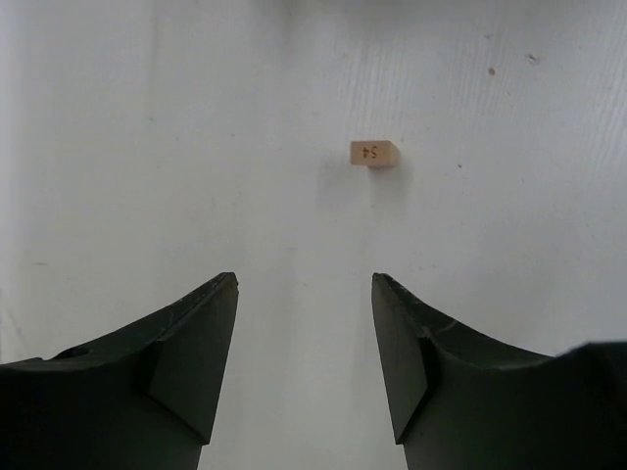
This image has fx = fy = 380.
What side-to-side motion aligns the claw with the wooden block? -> Right 1.5 in.
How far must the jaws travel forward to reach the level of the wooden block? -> 4.4 in.
